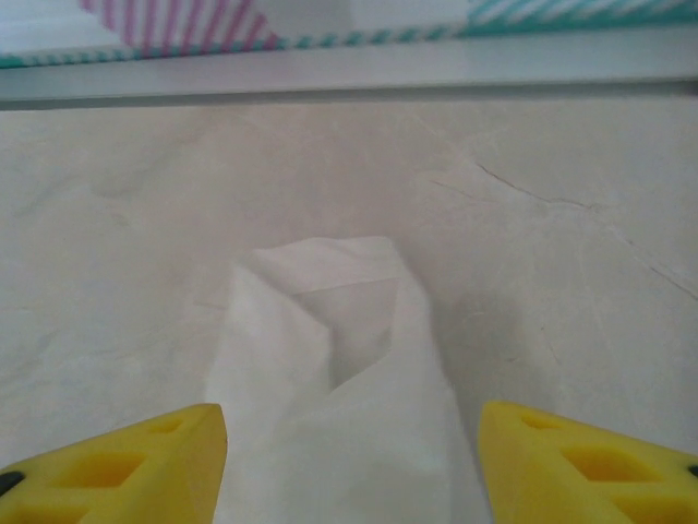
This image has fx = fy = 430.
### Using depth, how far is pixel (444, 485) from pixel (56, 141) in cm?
24.3

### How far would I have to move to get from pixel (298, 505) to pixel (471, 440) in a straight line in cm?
6.8

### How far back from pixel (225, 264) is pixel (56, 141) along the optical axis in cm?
3.8

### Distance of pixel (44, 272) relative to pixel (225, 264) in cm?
10.3

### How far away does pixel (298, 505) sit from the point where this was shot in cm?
15.6

